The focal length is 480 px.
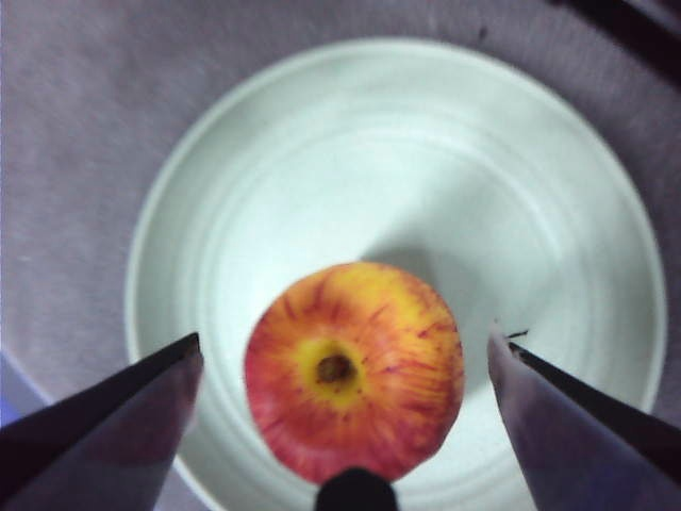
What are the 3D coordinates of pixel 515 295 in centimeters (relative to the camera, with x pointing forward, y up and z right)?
(18.8, -1.6, 6.5)

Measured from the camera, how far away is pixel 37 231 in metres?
0.24

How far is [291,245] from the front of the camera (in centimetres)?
20.8

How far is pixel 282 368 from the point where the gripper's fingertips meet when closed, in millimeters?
23

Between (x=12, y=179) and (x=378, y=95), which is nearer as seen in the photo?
(x=378, y=95)

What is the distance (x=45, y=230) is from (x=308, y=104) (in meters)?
0.15

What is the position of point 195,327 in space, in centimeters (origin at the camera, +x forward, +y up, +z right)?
(20.5, -3.1, -6.5)

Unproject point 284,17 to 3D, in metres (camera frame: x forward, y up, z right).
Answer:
(0.214, 0.105, -0.029)

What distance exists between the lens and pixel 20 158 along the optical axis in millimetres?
239

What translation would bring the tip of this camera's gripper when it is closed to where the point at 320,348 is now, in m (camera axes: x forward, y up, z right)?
(0.006, -0.002, -0.008)

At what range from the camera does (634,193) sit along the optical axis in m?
0.17

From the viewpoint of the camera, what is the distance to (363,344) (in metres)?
0.14

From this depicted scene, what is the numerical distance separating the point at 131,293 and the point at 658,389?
8.35 inches

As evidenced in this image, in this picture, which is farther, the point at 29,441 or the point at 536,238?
the point at 536,238

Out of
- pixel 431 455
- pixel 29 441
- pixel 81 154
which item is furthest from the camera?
pixel 81 154

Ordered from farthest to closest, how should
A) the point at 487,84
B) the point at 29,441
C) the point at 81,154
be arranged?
1. the point at 81,154
2. the point at 487,84
3. the point at 29,441

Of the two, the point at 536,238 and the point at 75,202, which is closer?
the point at 536,238

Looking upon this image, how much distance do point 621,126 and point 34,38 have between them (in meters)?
0.27

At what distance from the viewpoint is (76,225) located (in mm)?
232

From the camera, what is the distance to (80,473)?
0.260 feet

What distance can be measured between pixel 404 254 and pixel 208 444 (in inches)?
4.43

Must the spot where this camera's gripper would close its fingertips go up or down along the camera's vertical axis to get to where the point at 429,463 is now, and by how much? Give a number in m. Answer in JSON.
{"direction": "down", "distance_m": 0.058}

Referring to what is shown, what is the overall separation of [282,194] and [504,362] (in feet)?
0.39

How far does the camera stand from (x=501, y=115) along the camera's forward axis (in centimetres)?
18.1

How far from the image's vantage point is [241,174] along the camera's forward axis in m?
0.20

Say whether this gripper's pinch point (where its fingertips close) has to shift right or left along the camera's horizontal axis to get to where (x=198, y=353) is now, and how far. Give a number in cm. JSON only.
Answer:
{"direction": "left", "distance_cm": 3.9}
